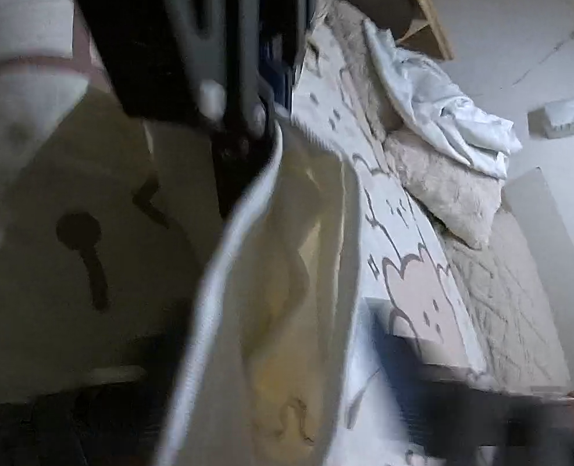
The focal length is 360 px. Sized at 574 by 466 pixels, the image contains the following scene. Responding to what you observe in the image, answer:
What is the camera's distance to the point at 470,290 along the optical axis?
0.794 metres

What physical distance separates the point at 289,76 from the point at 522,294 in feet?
3.232

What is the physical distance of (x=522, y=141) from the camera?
3.685ft

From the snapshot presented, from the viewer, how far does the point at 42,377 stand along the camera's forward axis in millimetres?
93

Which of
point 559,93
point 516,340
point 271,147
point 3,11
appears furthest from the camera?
point 559,93

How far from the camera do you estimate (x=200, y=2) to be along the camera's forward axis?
4.7 cm

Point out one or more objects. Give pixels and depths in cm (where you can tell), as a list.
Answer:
- beige pillow [448, 186]: 76.2 cm
- white garment [256, 337]

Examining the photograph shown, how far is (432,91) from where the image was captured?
0.780 meters

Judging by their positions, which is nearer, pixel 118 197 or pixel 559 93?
pixel 118 197

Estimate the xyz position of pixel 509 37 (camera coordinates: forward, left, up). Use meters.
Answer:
(1.105, -0.918, 0.783)

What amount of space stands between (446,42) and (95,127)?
54.77 inches

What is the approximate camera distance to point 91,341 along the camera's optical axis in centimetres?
11.4

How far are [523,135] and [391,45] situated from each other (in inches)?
28.28

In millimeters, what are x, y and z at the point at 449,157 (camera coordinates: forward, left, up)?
(745, -367, 168)

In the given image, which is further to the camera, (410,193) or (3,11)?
(410,193)

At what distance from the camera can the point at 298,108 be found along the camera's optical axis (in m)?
0.435

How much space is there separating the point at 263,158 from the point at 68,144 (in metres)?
0.100

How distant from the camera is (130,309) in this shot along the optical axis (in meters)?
0.133
